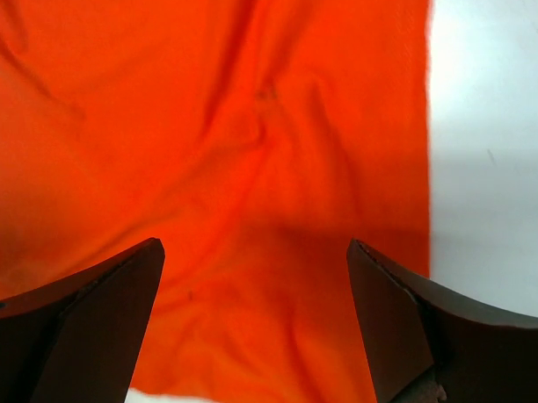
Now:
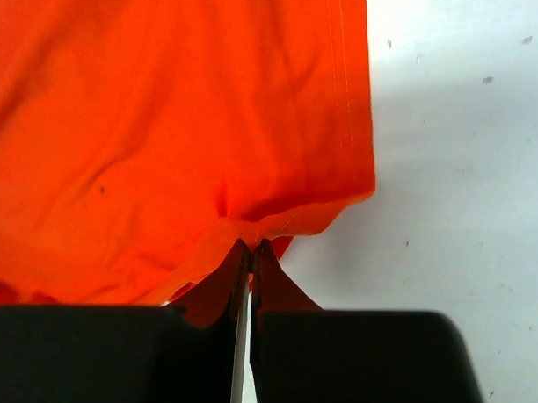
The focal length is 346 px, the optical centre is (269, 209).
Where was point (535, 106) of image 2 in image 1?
out of view
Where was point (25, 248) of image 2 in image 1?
hidden
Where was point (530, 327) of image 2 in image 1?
out of view
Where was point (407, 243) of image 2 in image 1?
hidden
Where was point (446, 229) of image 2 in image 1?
hidden
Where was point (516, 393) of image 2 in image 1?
out of view
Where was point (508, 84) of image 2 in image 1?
out of view
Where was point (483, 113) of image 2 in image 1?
out of view
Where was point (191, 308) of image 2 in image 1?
on the gripper
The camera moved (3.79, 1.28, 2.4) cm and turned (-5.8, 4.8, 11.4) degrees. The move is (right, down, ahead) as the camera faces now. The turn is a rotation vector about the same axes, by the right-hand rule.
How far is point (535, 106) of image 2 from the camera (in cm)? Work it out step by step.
Same point in image 1: out of view, so can't triangulate
Estimated depth ≈ 17.1 cm
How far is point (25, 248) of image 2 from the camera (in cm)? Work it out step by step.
Same point in image 1: hidden, so can't triangulate
Estimated depth ≈ 26.8 cm
